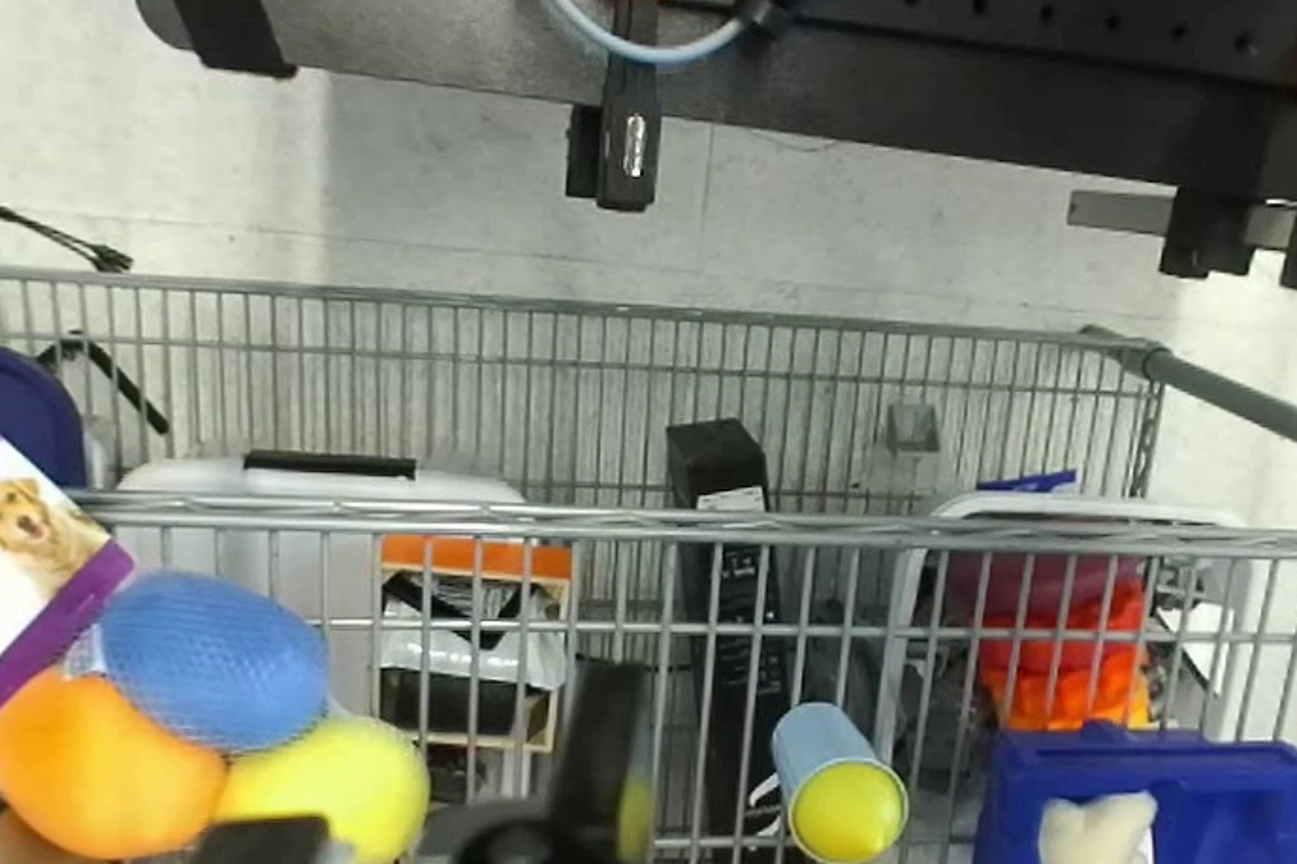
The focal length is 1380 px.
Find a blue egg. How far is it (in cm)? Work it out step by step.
Pixel: (217, 663)
Edges: (99, 618), (325, 708)
Apparent span = sqrt((325 - 99)^2 + (708 - 618)^2) = 243 px
True span: about 8.6 cm
Distance = focal length * true span / apparent span = 1380 * 8.6 / 243 = 48.8 cm
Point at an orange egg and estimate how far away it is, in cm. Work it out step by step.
Pixel: (108, 785)
Edges: (54, 841), (138, 714)
Apparent span = sqrt((138 - 54)^2 + (841 - 714)^2) = 152 px
True span: about 5.7 cm
Distance = focal length * true span / apparent span = 1380 * 5.7 / 152 = 51.8 cm
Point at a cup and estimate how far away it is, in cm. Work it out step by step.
Pixel: (844, 791)
Edges: (788, 822), (873, 750)
Apparent span = sqrt((873 - 788)^2 + (822 - 750)^2) = 111 px
True span: about 4.5 cm
Distance = focal length * true span / apparent span = 1380 * 4.5 / 111 = 55.9 cm
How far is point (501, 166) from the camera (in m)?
1.194
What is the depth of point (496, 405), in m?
1.232
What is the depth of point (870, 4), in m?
0.483
